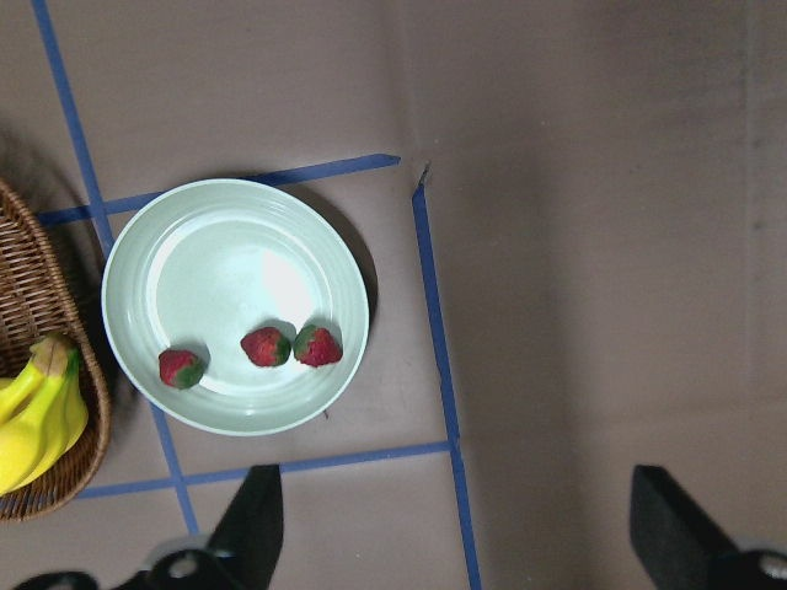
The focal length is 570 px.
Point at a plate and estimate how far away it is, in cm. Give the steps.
Pixel: (223, 258)
Edges: (102, 307), (368, 307)
Span in the image = 368 - 102 = 266 px
Physical span ~ 19.5 cm
Depth = focal length * physical span / span in the image = 570 * 19.5 / 266 = 41.8 cm
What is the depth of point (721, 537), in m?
0.111
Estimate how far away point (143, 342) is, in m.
0.439
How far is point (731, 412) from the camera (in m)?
0.457
